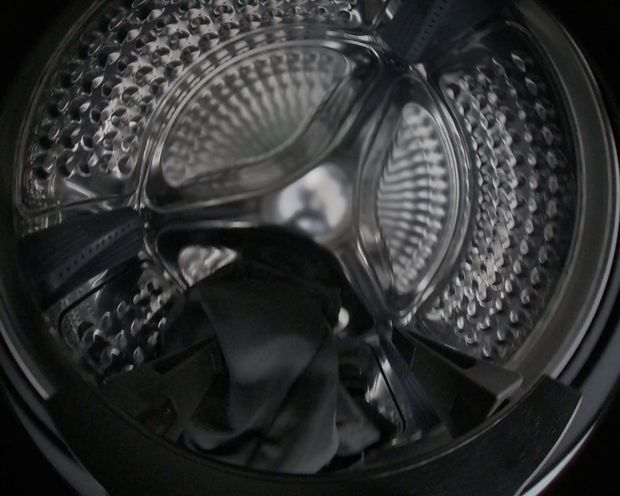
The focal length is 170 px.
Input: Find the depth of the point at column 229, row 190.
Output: Its depth is about 17.3 cm.
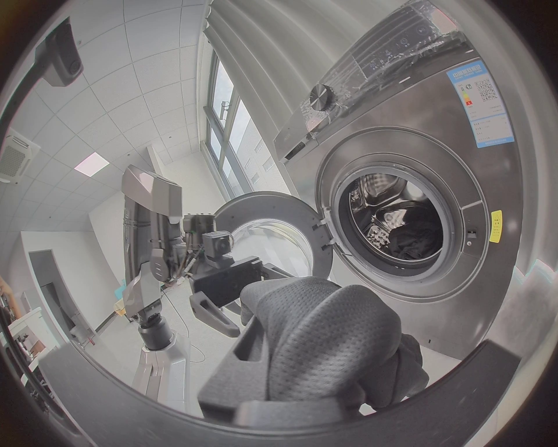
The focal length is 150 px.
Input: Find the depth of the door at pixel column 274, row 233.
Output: Its depth is about 45.3 cm.
